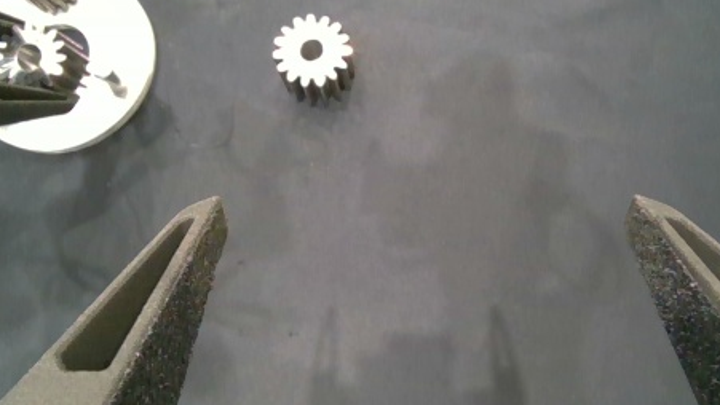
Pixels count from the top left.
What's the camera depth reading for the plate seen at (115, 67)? 0.377 m
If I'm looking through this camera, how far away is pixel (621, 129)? 0.340 m
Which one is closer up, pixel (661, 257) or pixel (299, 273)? Pixel (661, 257)
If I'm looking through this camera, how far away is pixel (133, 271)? 0.098 m
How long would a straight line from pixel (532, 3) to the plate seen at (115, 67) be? 0.296 m
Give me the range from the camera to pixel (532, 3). 0.366 m
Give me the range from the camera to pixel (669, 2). 0.358 m
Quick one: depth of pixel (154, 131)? 0.368 m
